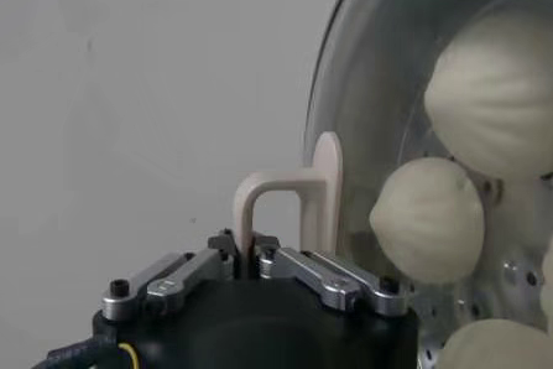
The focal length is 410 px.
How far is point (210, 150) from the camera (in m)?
0.537
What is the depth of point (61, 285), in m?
0.550
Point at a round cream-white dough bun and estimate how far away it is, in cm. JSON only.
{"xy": [427, 214], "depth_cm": 23.2}
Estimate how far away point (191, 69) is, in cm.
52.5
